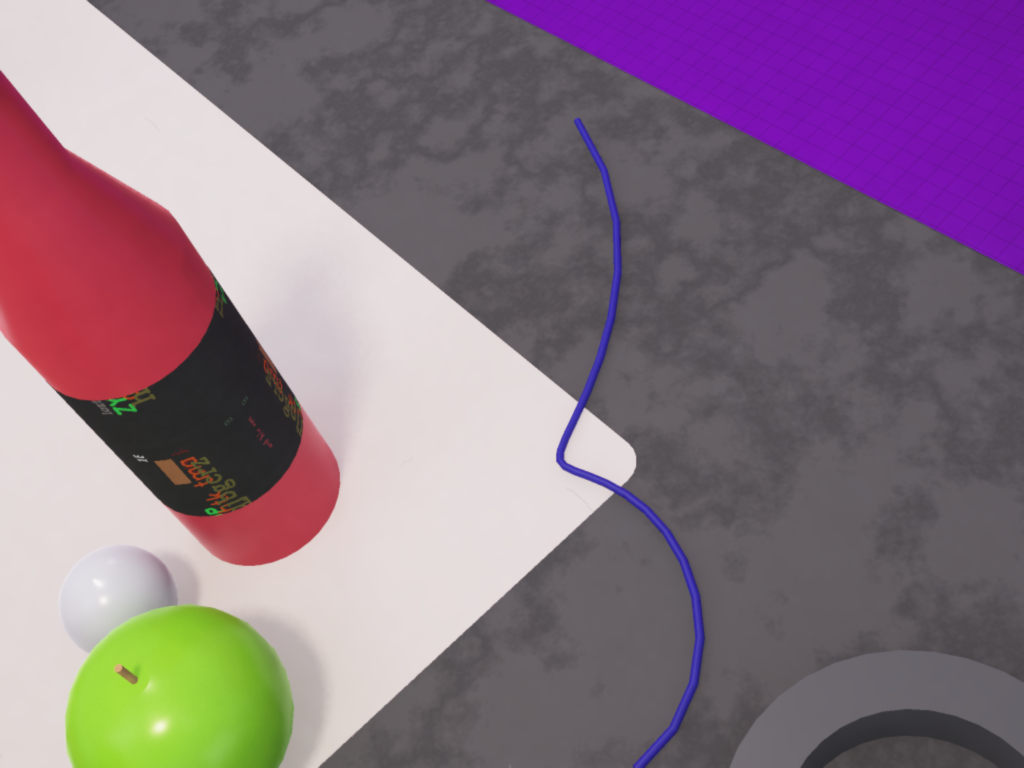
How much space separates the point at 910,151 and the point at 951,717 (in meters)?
1.378

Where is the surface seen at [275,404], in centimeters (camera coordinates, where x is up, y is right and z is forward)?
(-0.7, -7.9, 42.9)

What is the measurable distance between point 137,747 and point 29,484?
0.588 feet

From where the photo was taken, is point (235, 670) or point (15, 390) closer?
point (235, 670)

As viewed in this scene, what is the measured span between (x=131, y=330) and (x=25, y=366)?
220 mm

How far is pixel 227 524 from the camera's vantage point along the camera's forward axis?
17.53 inches

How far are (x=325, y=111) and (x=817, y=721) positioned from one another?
368 mm

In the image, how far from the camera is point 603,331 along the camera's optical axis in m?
0.492

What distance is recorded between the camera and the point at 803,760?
367mm

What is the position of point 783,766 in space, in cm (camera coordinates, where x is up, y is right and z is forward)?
(-11.0, 7.8, 36.7)

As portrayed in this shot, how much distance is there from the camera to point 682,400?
47.1 cm

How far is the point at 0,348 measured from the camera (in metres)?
0.564

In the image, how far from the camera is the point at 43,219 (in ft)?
1.107

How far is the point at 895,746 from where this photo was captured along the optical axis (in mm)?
386

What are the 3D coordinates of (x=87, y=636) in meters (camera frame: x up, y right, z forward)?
(-0.086, -0.145, 0.436)

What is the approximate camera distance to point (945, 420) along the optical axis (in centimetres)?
44.2

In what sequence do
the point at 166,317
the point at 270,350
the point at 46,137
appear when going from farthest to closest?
the point at 270,350
the point at 166,317
the point at 46,137

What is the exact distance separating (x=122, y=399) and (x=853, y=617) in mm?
238

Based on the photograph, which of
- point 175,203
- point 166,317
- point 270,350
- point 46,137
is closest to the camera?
point 46,137

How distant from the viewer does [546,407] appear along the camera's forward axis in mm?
482

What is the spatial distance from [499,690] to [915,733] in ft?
0.432

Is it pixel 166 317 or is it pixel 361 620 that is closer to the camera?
pixel 166 317
